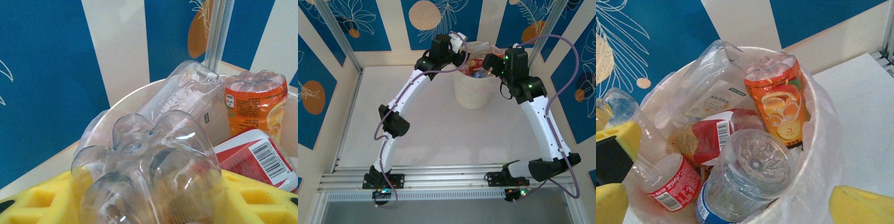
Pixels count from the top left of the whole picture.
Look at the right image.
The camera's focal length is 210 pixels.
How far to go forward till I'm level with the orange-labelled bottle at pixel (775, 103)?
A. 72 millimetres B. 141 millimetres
B. 141 millimetres
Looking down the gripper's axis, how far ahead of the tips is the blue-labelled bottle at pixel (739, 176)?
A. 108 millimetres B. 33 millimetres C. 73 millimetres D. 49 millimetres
C. 73 millimetres
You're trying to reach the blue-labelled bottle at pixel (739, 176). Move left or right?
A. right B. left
A. right
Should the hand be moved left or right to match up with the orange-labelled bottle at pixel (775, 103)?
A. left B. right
B. right
